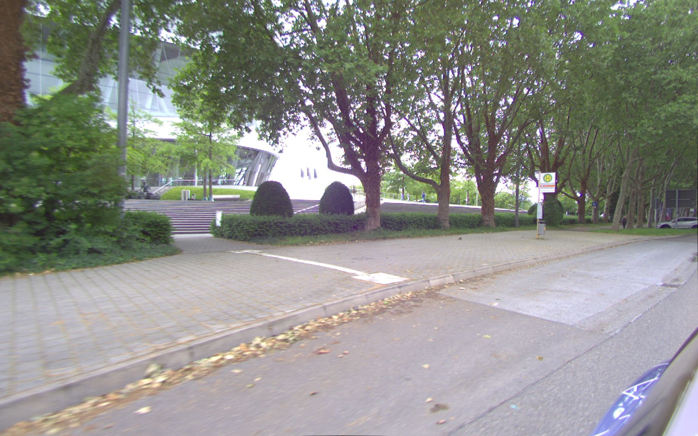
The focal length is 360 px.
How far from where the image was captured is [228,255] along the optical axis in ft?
32.9

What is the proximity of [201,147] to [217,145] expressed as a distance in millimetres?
1797

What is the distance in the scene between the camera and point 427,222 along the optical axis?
917 inches

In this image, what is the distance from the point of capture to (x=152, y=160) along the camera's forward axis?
123 feet

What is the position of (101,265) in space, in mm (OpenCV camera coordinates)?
(-5297, 1094, 7873)

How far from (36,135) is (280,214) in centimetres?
912

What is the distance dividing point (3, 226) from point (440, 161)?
2109 centimetres

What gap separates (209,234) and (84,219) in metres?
8.72

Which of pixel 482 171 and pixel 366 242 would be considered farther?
pixel 482 171

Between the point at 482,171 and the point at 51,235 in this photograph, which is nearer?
the point at 51,235

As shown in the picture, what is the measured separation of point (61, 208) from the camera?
29.5 ft

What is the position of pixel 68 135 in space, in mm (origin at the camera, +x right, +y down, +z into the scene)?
(-6986, -1922, 9158)

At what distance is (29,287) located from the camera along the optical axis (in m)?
5.53

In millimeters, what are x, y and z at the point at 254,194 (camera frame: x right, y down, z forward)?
(-4152, -873, 16723)

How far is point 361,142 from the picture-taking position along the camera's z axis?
61.7 ft

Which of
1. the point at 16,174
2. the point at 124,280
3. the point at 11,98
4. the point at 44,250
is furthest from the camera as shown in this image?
the point at 11,98

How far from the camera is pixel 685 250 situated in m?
15.8

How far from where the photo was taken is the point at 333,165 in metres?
18.4

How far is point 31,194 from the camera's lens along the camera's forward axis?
862 cm

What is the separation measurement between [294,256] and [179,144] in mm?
26917

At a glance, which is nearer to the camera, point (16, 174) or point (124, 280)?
point (124, 280)

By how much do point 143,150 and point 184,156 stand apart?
9.34 metres

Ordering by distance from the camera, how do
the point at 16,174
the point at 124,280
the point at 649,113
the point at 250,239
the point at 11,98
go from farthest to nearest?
the point at 649,113 → the point at 250,239 → the point at 11,98 → the point at 16,174 → the point at 124,280
